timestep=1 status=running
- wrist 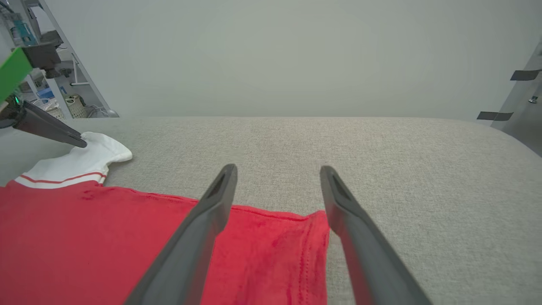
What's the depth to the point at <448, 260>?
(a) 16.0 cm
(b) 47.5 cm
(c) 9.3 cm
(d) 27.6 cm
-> a
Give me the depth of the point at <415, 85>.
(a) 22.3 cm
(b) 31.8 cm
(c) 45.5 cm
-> c
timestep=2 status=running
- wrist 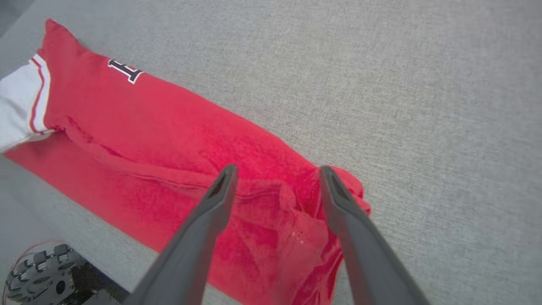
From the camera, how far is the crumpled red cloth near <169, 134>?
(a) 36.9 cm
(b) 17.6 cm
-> b
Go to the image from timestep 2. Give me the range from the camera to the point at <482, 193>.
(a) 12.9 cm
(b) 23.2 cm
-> a
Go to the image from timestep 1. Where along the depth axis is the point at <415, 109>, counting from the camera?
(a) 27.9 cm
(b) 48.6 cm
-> b
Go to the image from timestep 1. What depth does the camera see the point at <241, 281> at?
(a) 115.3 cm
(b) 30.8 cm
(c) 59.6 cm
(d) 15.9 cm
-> d
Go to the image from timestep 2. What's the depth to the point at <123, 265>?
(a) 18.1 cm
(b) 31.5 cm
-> a
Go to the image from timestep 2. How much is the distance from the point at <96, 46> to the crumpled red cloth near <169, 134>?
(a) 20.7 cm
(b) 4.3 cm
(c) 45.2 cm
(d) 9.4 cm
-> a
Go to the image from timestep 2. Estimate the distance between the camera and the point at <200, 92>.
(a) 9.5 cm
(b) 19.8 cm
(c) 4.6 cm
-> b
